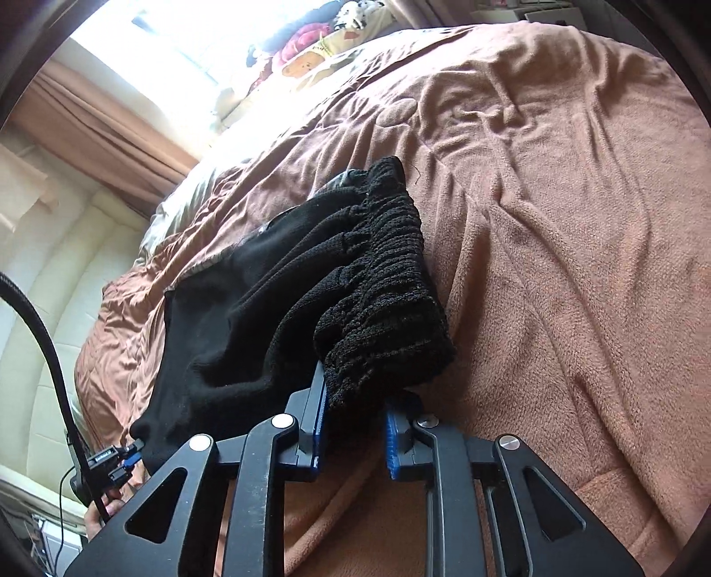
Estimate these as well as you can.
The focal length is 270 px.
### How far does the spot at pixel (363, 81) sit from the spot at pixel (283, 379)? [cm] Number only.
61.8

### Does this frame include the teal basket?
no

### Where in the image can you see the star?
no star in this image

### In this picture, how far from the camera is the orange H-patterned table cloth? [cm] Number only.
not in this picture

